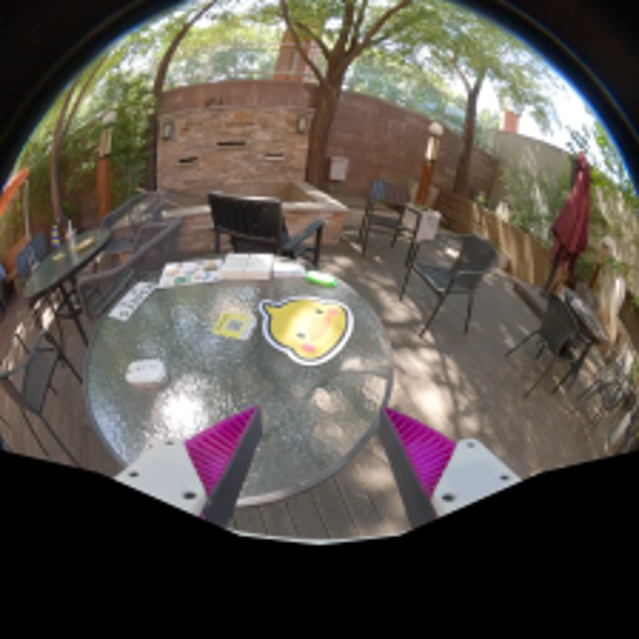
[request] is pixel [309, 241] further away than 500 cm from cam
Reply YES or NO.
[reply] NO
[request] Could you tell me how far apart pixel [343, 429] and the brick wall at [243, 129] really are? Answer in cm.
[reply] about 431.6 cm
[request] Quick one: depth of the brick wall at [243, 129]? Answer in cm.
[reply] about 298.5 cm
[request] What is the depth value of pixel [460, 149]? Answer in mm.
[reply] about 4039 mm
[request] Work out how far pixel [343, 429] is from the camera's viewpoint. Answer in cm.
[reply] about 40.4 cm
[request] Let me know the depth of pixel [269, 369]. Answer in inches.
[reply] about 19.2 in
